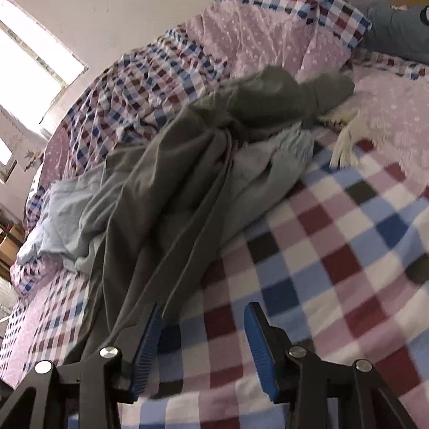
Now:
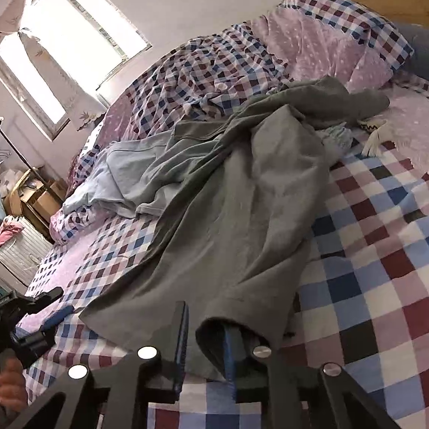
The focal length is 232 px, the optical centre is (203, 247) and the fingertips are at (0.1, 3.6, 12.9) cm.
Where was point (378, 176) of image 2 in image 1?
[358, 199]
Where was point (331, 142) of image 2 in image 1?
[285, 155]
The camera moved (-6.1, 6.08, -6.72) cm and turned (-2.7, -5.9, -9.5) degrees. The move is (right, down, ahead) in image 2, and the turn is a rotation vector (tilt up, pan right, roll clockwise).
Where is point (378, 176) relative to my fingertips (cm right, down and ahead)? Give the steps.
Same point in image 1: (358, 199)
Lens distortion: too large to triangulate
Depth by eye ≈ 20.4 cm
Right of the camera ≈ 20.6 cm
Down from the camera ≈ -8.4 cm
From the fingertips = (right, down, depth) − fingertips = (20.6, -8.4, 20.4) − (0.1, 3.6, 12.9) = (20.5, -12.0, 7.5) cm
Between the fingers? no
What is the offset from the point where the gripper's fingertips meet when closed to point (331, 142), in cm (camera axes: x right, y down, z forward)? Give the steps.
Same point in image 1: (285, 155)
Lens distortion: too large to triangulate
Depth by eye ≈ 24.6 cm
Right of the camera ≈ 16.9 cm
Down from the camera ≈ -13.8 cm
From the fingertips = (right, down, depth) − fingertips = (16.9, -13.8, 24.6) − (0.1, 3.6, 12.9) = (16.8, -17.4, 11.7) cm
Between the fingers? no
